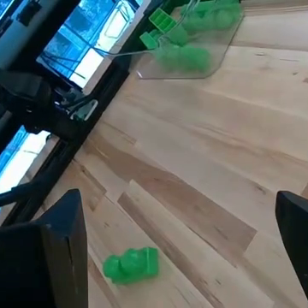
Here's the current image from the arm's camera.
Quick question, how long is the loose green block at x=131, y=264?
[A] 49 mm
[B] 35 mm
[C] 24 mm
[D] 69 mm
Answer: [D] 69 mm
